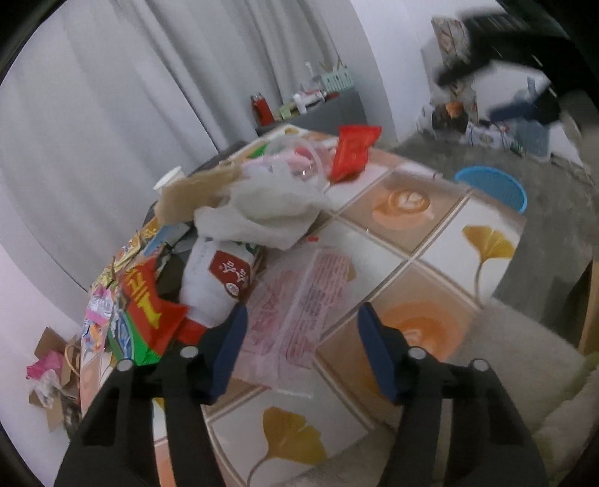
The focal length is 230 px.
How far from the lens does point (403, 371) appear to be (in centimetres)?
6.7

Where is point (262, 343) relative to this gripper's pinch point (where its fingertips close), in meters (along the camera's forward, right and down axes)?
(0.002, -0.023, 0.021)

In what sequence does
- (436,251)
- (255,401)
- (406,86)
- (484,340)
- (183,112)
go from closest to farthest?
(484,340)
(255,401)
(436,251)
(183,112)
(406,86)

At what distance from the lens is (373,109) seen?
1159 millimetres

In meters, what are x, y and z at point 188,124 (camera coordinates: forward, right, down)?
(0.848, -0.515, -0.587)

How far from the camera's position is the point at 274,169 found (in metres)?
0.225

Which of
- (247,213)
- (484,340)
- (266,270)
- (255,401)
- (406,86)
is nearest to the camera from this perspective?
(484,340)

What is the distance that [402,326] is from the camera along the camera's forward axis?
130mm

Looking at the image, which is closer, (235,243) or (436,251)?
(436,251)

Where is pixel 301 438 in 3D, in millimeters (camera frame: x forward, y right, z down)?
(105, 1, 112)

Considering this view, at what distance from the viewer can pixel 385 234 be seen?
18.6cm

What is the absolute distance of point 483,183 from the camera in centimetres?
55.7

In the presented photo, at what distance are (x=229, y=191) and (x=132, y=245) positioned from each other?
40.0 cm

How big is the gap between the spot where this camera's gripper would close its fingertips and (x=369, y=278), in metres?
0.063

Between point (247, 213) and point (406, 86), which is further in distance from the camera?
point (406, 86)

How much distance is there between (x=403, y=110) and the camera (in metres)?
1.134

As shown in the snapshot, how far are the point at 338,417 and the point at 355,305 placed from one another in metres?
0.077

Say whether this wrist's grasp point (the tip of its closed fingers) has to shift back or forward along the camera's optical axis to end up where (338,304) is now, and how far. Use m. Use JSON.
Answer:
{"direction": "forward", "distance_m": 0.030}

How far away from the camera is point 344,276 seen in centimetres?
16.8

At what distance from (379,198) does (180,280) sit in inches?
7.95

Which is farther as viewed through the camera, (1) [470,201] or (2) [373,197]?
(2) [373,197]

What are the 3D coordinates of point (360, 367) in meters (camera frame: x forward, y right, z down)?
(0.124, 0.037, 0.070)

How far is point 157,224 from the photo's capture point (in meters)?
0.431

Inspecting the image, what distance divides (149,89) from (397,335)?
1.220m

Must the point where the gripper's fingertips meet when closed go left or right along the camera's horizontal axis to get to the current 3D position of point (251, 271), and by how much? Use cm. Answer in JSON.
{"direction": "left", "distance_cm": 4.2}

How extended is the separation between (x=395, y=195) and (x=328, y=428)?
0.209 meters

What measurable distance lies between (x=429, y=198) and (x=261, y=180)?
15.7cm
